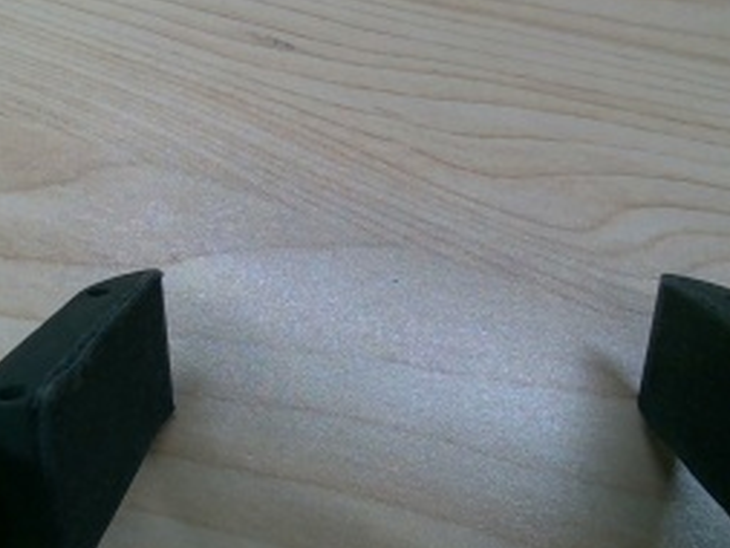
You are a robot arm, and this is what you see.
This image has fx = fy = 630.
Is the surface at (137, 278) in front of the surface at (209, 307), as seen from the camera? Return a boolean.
true
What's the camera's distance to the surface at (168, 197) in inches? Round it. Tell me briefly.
Maybe 5 in.
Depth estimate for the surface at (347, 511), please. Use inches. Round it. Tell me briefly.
Roughly 4 in.
